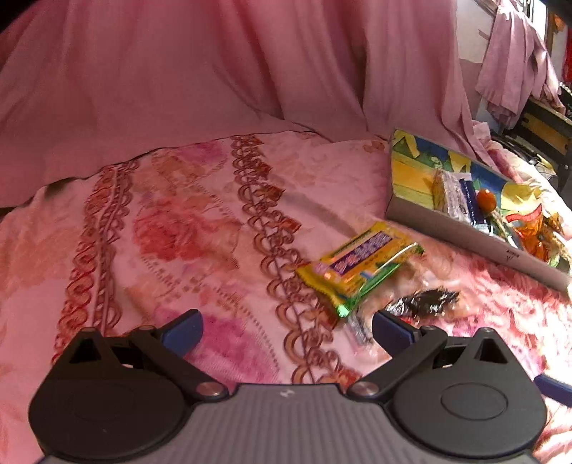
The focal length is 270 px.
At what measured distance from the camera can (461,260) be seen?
260mm

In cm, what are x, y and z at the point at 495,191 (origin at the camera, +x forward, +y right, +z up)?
(40.6, 41.8, 11.4)

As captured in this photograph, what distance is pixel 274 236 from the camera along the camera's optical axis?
0.246m

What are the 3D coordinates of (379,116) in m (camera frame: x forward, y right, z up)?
(0.562, 0.222, 0.321)

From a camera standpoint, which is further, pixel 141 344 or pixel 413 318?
pixel 413 318

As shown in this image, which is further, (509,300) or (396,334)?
(509,300)

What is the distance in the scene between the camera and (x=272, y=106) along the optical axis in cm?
47.0

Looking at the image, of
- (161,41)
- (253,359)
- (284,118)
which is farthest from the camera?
(284,118)

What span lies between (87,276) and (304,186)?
249 mm

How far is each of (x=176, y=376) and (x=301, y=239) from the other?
0.639ft

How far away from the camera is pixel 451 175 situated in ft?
1.125

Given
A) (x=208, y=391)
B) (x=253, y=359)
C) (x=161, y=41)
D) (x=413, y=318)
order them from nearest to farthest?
(x=208, y=391) < (x=253, y=359) < (x=413, y=318) < (x=161, y=41)

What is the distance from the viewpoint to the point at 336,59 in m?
0.450

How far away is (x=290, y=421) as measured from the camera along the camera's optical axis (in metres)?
0.050

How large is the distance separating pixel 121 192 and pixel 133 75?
256 millimetres

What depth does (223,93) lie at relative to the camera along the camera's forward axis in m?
0.434

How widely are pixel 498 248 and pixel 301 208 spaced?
254mm

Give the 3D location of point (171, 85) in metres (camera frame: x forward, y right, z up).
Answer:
(0.374, -0.209, 0.290)

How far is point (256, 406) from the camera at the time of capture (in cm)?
5.5

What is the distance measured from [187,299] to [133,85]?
40.4cm

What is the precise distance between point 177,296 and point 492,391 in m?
0.195

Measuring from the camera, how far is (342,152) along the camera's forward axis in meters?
0.412

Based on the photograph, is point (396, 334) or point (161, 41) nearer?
point (396, 334)
